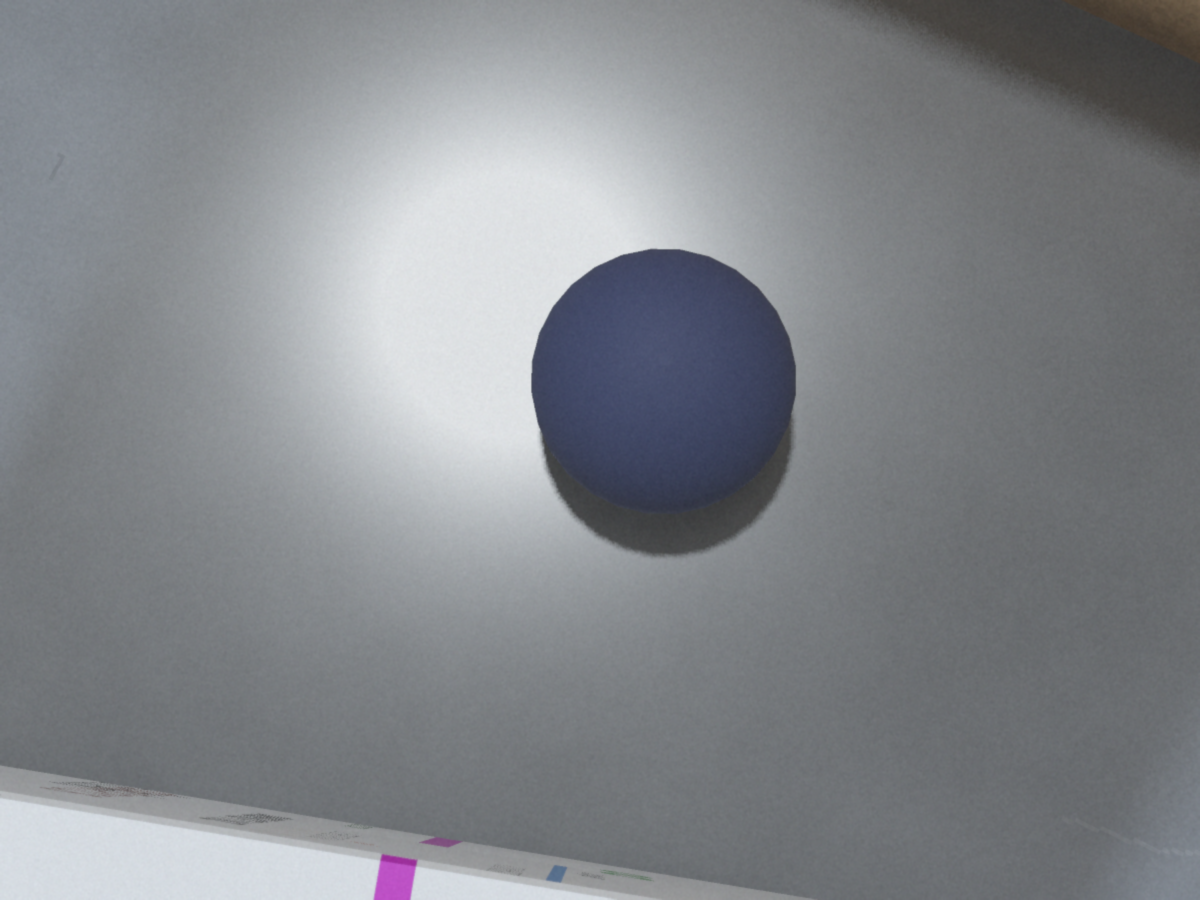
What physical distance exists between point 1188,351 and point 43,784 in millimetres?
188

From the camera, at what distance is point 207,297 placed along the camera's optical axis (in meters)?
0.392

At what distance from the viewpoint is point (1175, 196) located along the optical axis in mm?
394

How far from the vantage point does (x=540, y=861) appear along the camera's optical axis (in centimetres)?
34.7

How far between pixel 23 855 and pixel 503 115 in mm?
158

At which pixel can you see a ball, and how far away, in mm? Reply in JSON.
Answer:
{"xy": [663, 381], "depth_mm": 350}

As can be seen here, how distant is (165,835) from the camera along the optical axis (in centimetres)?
28.5

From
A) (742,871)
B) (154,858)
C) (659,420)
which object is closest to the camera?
(154,858)

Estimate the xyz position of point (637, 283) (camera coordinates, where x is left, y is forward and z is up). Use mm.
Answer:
(-5, 356, 24)

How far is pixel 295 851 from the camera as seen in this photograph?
28.5 centimetres

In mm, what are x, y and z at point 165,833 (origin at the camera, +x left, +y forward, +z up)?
(50, 285, -44)

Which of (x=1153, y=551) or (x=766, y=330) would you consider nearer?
(x=766, y=330)

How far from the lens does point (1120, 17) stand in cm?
39.4

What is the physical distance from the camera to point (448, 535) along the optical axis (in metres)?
0.387

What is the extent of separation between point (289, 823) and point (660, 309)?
0.292 ft

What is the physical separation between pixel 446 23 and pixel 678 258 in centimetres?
6.6

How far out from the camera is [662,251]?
364 mm

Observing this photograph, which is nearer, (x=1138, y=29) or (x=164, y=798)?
(x=164, y=798)
